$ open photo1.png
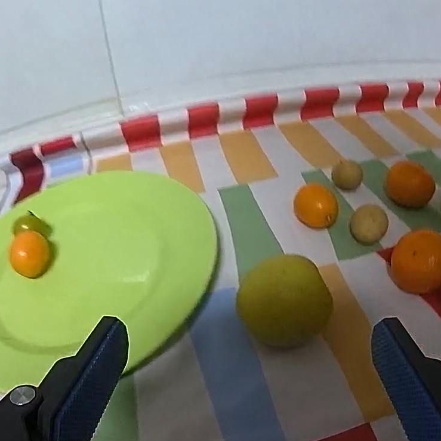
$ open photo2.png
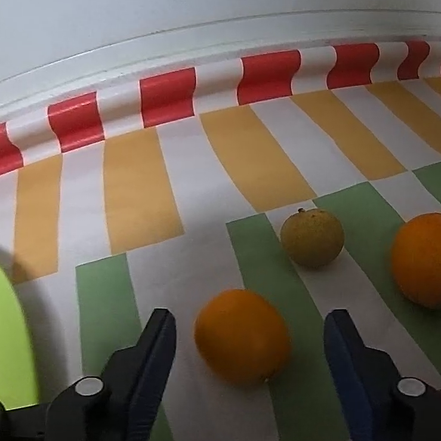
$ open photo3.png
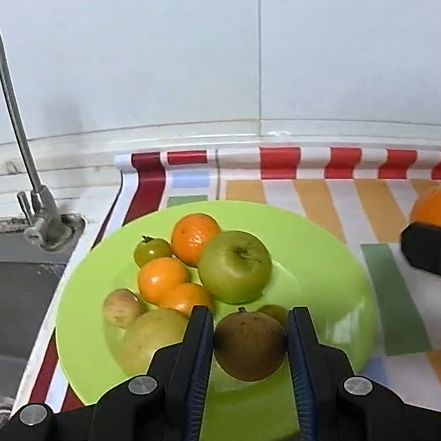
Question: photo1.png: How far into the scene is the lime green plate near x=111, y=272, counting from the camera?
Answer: 9.7 inches

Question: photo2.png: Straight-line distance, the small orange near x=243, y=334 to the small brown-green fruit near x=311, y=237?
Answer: 2.1 inches

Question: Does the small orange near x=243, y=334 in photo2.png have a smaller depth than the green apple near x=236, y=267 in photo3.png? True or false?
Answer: true

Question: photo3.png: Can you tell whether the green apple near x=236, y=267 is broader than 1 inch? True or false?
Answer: true

